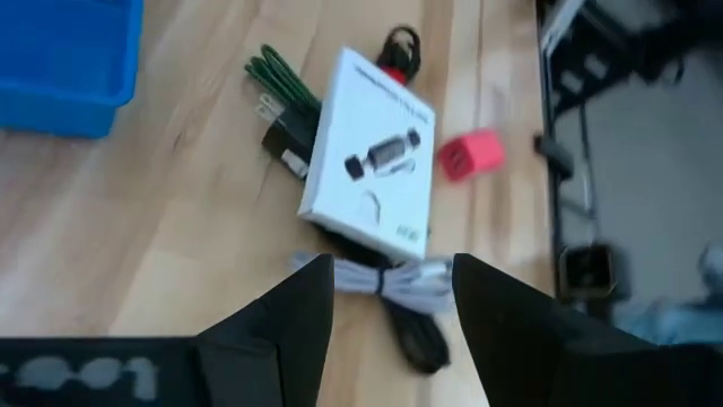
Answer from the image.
move to the small blue bin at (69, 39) in tool frame ... left: 17.5 centimeters, up: 7.5 centimeters, forward: 12.5 centimeters
jaw tip to the white Acer card-reader box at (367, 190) distance ... 10.6 centimeters
